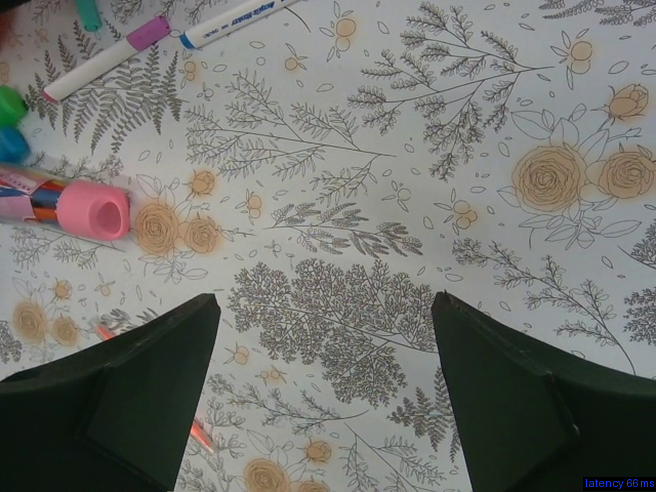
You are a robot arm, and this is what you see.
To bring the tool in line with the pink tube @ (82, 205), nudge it left.
